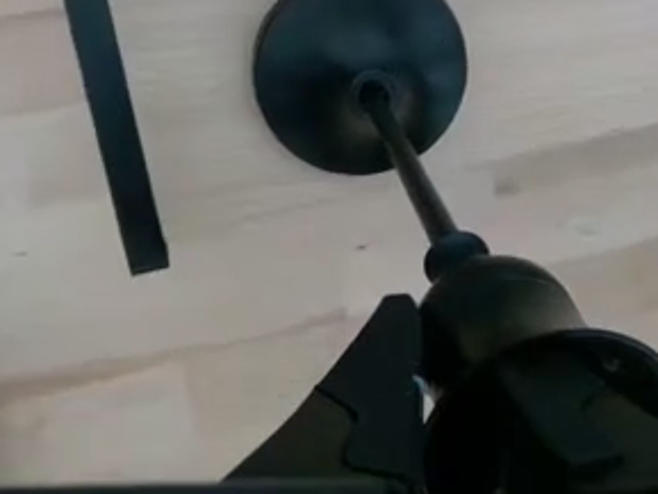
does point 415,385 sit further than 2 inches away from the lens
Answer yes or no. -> Yes
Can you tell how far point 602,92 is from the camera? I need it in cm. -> 26.5 centimeters
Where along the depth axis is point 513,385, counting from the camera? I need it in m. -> 0.075 meters
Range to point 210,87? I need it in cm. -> 23.2 centimeters
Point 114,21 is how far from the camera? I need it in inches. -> 8.7 inches
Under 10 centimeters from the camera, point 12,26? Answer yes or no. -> No
